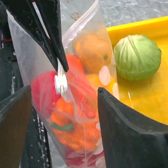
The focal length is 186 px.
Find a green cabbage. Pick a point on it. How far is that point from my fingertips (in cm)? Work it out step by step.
Where the fingertips would meet: at (63, 90), depth: about 14.9 cm
Green cabbage: at (136, 57), depth: about 35.7 cm
Ahead = object depth - fingertip depth = 35.7 - 14.9 = 20.8 cm
Right of the fingertips: about 13.3 cm
Down from the fingertips: about -3.8 cm
Straight-line distance = sqrt(ahead^2 + right^2 + down^2) = sqrt(20.8^2 + 13.3^2 + (-3.8)^2) = 25.0 cm
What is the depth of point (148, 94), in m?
0.406
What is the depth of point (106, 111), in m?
0.107
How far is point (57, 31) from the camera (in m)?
0.158
